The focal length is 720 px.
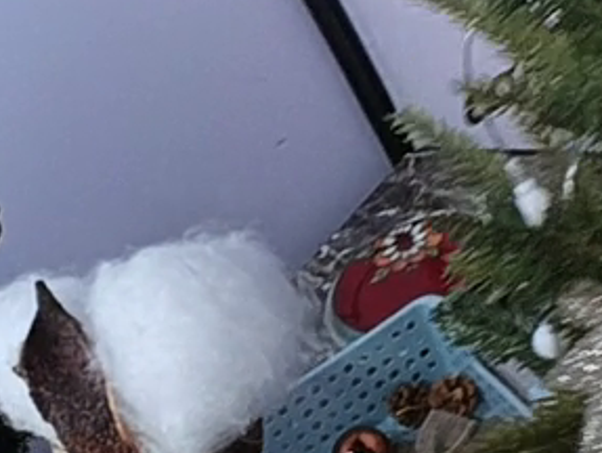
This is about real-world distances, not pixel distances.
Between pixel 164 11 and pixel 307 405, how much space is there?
1.486ft

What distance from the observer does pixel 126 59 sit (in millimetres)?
732

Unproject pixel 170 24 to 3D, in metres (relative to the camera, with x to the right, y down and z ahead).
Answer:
(-0.140, -0.223, 0.761)

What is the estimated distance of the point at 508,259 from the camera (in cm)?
27.4

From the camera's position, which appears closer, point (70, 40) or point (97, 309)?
point (97, 309)

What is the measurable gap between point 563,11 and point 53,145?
0.60 meters

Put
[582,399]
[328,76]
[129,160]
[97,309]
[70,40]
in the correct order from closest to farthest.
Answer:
[97,309] < [582,399] < [70,40] < [129,160] < [328,76]

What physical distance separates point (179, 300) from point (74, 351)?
0.02 metres

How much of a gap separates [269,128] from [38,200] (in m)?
0.30

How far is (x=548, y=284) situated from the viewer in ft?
0.86

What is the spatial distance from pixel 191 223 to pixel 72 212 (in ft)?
0.48

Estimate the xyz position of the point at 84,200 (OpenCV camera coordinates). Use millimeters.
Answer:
(-222, -26, 716)

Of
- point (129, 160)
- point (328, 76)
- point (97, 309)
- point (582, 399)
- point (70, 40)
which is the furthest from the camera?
point (328, 76)

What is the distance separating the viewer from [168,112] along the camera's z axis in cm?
76.9

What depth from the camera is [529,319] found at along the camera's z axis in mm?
315

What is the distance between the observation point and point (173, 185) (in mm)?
782

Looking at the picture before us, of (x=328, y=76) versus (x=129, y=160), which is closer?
(x=129, y=160)

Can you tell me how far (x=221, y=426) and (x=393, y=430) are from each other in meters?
0.51

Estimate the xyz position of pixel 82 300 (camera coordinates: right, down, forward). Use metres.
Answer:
(-0.030, 0.010, 0.096)

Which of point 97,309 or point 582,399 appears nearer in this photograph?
point 97,309

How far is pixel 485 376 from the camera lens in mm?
516

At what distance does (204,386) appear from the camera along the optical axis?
0.09 m

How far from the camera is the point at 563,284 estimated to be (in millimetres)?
255
